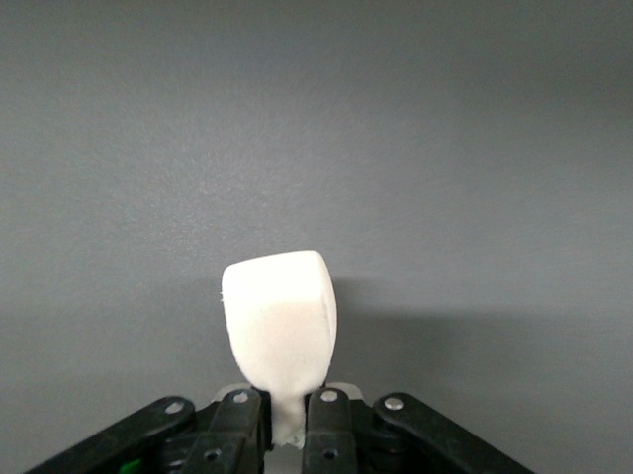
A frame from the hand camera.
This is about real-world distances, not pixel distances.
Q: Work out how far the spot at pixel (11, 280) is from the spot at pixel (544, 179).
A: 29.3 cm
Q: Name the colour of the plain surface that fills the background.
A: The background surface is grey.
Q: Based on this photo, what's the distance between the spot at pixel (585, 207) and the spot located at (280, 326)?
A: 18.3 cm
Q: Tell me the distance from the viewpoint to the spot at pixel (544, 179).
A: 20.7 cm
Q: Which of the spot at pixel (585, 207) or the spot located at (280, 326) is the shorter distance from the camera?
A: the spot located at (280, 326)
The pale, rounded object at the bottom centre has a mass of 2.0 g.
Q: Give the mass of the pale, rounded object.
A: 2.0 g
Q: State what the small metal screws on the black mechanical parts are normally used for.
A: Screws are normally used to fasten parts together.
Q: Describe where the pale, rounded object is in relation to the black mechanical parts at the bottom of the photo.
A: The narrow lower end of the pale object is between the two black mechanical parts.
